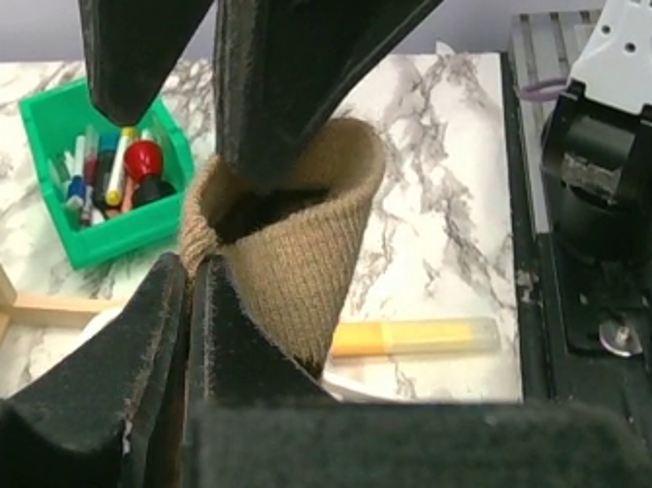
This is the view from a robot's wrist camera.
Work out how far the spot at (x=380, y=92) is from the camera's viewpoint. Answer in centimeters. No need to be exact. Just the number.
76

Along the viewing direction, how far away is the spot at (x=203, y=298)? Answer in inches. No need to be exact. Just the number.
5

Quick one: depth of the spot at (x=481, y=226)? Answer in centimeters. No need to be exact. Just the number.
63

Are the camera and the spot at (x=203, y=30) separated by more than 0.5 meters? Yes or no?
Yes.

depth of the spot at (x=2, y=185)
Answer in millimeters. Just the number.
711

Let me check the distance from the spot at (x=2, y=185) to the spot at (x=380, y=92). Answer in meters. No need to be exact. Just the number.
0.38

